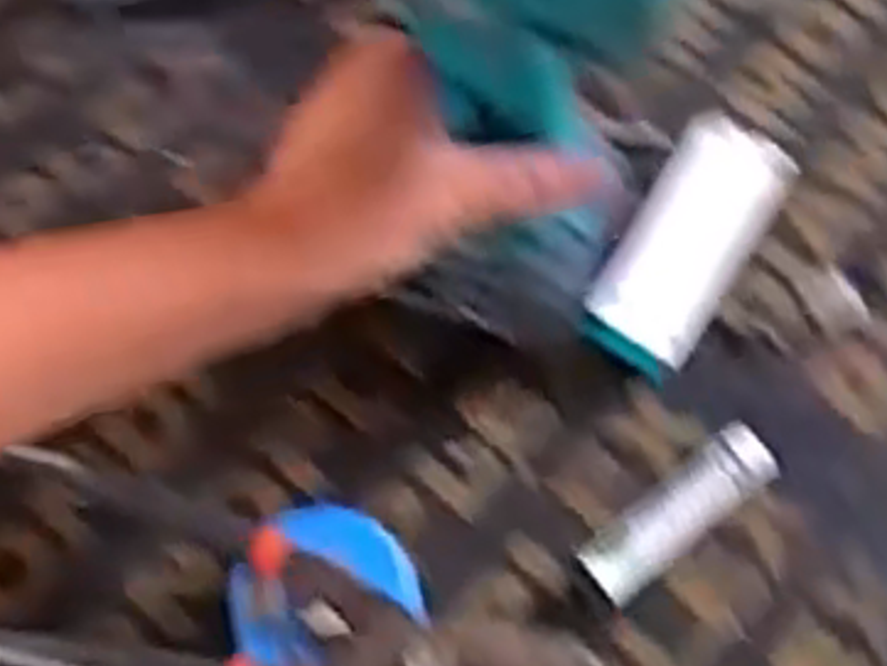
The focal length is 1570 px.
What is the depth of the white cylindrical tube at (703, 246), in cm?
66.4
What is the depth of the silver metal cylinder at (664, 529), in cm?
62.0
